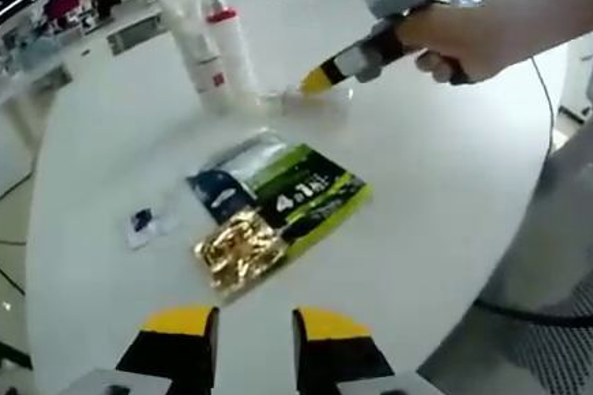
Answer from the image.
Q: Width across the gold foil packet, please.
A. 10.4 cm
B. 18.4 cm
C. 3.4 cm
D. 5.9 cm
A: D. 5.9 cm
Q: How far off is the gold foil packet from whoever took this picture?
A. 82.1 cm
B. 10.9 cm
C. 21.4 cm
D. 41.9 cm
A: C. 21.4 cm
